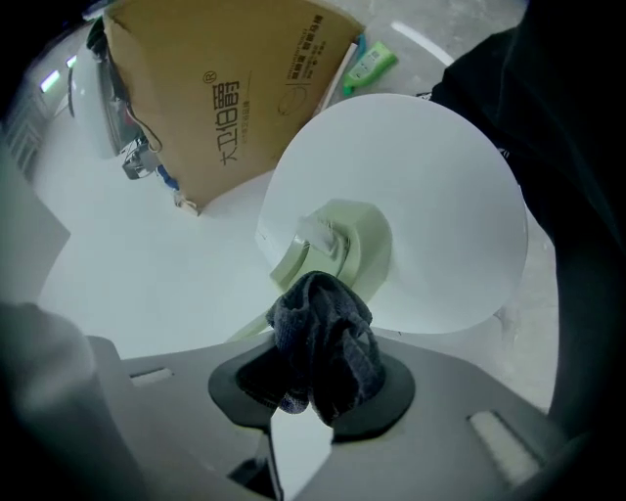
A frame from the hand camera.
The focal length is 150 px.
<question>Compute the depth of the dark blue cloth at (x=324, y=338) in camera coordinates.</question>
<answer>About 0.077 meters.</answer>
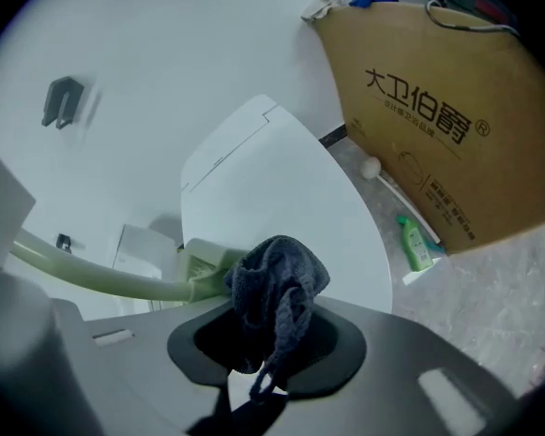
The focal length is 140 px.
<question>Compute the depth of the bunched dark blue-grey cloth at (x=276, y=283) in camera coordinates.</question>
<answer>About 0.082 meters.</answer>
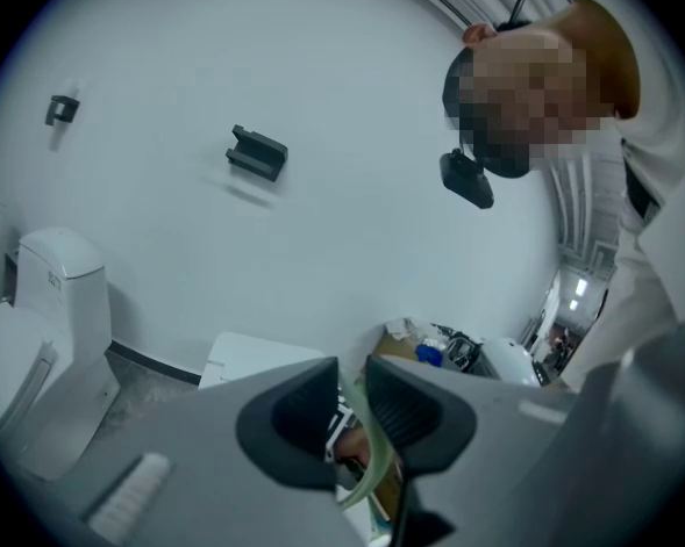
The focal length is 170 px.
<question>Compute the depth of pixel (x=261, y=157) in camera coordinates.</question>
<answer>About 0.469 meters.</answer>
